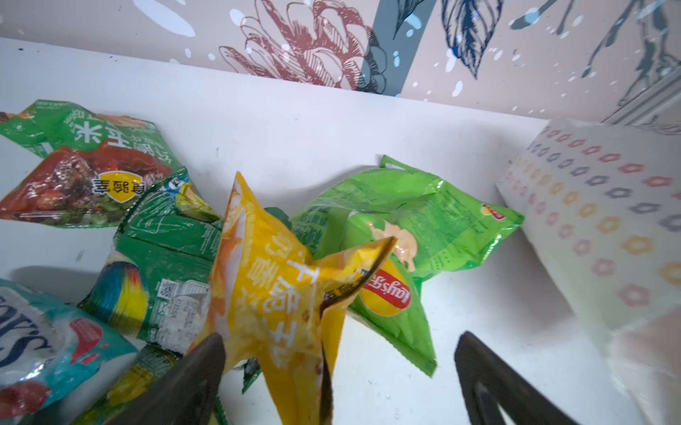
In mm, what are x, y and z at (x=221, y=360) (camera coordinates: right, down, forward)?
(-46, 56, 93)

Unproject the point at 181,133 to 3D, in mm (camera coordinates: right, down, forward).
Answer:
(-188, -83, 285)

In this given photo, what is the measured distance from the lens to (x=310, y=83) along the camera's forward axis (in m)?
0.409

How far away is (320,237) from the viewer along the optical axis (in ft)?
0.649

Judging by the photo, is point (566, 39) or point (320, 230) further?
point (566, 39)

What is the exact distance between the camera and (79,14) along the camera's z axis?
11.63 inches

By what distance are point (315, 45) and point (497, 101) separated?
0.391m

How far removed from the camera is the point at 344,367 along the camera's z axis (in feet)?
0.688

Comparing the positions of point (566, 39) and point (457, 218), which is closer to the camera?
point (457, 218)

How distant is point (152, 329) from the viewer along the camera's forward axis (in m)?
0.164

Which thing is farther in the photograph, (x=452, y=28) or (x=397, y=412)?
(x=452, y=28)

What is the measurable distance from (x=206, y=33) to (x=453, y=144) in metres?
0.406

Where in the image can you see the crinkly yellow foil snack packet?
[272,294]

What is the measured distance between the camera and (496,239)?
0.230m

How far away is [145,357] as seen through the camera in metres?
0.163

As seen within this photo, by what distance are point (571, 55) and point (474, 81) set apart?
0.178m

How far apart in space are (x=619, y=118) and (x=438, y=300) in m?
0.703

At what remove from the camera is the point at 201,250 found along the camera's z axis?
172 millimetres
